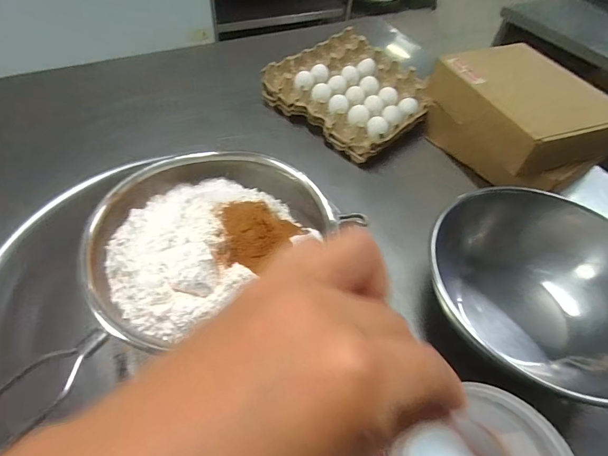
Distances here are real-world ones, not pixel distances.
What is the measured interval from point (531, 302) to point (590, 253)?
0.098 metres

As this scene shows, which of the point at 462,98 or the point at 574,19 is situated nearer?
the point at 462,98

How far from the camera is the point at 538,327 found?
480 mm

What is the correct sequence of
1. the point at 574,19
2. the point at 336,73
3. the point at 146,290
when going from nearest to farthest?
the point at 146,290 < the point at 336,73 < the point at 574,19

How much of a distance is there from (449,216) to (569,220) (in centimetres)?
16.6

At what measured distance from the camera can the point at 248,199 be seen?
31.2cm

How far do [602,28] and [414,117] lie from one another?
1.227 meters

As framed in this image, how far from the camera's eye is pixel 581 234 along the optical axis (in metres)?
0.469

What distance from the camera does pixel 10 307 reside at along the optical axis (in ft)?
0.864

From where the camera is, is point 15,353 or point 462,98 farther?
point 462,98

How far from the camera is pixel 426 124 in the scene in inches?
27.62

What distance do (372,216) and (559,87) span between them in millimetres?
396

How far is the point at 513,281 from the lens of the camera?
50.7 cm

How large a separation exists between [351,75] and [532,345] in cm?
57.9

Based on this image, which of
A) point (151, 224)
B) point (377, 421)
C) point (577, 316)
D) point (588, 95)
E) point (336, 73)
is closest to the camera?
point (377, 421)

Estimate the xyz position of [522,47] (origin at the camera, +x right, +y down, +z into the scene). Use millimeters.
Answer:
(416, -345, 667)

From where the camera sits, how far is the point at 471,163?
25.76 inches

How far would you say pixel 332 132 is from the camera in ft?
2.169

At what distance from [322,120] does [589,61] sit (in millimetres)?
1089

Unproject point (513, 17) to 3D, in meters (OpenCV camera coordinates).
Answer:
(0.765, -0.770, 1.278)

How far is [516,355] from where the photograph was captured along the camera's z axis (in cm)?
44.3

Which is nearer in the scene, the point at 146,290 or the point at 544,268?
the point at 146,290

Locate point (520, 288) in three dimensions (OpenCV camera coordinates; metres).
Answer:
(0.312, 0.087, 0.502)
